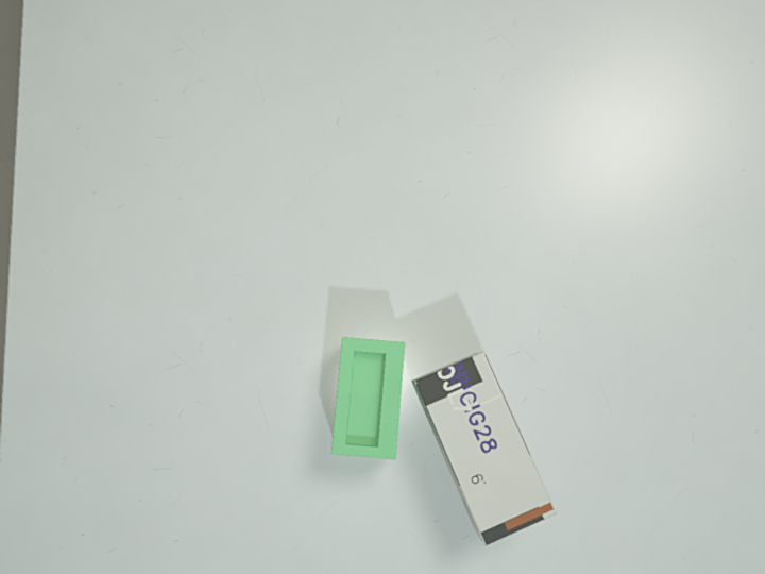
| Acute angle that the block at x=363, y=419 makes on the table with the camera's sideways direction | 85 degrees |
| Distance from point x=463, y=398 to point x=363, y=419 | 2.2 in |
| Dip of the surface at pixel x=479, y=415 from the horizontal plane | 0 degrees |
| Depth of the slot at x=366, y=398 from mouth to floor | 0.2 in |
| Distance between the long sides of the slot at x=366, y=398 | 0.7 in |
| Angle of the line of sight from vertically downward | 8 degrees |
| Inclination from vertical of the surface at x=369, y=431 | 90 degrees |
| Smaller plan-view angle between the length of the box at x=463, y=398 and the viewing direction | 23 degrees |
